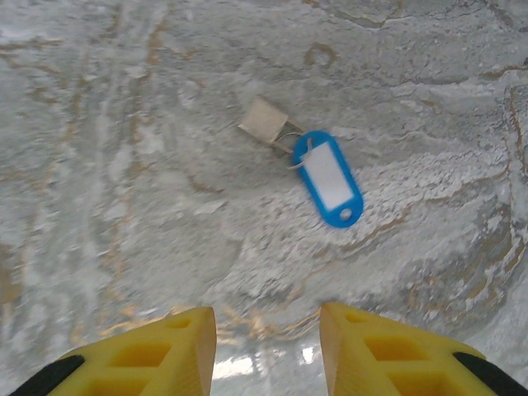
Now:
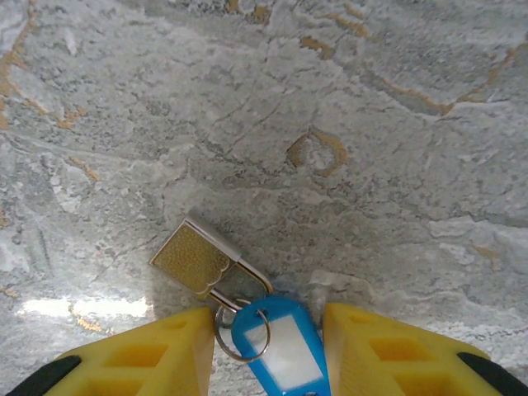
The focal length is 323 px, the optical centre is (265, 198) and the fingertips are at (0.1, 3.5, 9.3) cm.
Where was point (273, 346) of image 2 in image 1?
[317, 168]
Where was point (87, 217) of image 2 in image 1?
[198, 111]
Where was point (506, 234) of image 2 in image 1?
[435, 89]
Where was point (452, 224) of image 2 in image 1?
[403, 88]
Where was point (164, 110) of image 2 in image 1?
[237, 43]
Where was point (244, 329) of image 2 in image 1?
[299, 154]
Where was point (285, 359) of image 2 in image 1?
[326, 182]
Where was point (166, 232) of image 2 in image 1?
[243, 114]
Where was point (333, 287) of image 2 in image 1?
[345, 137]
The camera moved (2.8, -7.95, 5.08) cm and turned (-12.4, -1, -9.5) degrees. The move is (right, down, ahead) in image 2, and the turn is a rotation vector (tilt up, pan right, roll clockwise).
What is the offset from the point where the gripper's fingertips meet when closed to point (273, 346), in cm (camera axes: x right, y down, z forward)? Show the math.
In image 1: (317, 168)
Lens distortion: small
Corrected for the turn = (317, 168) rotated by (12.4, 1, 9.5) degrees = (336, 105)
Shift in y = 105 - 346 = -241 px
Pixels from centre = 105 - 198 = -93 px
Depth = (focal length * move down - pixels from centre * move ahead) / shift = (323 * (-7.95) - (-93) * 5.08) / (-241) = (-2567.85 - (-472.44)) / (-241) = -2095.41 / (-241) = 8.7 cm
Right of the camera = (x - centre x) * depth / focal length = (273 - 265) * 8.7 / 323 = 0.2 cm
Down from the camera = (y - centre y) * depth / focal length = (346 - 198) * 8.7 / 323 = 4.0 cm
From the fingertips = (right, down, depth) - fingertips = (0.2, 4.0, 8.7) - (0.1, 3.5, 9.3) = (0.1, 0.5, -0.6) cm
Is that point where the fingertips would close? yes
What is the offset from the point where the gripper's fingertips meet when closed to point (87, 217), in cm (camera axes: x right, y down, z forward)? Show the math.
In image 1: (198, 111)
Lens distortion: small
Corrected for the turn = (198, 111) rotated by (12.4, 1, 9.5) degrees = (221, 20)
Shift in y = 20 - 217 = -197 px
Pixels from centre = 20 - 198 = -178 px
Depth = (focal length * move down - pixels from centre * move ahead) / shift = (323 * (-7.95) - (-178) * 5.08) / (-197) = (-2567.85 - (-904.24)) / (-197) = -1663.61 / (-197) = 8.4 cm
Right of the camera = (x - centre x) * depth / focal length = (87 - 265) * 8.4 / 323 = -4.6 cm
Down from the camera = (y - centre y) * depth / focal length = (217 - 198) * 8.4 / 323 = 0.5 cm
From the fingertips = (right, down, depth) - fingertips = (-4.6, 0.5, 8.4) - (0.1, 3.5, 9.3) = (-4.7, -3.0, -0.9) cm
Is that point where the fingertips would close? no
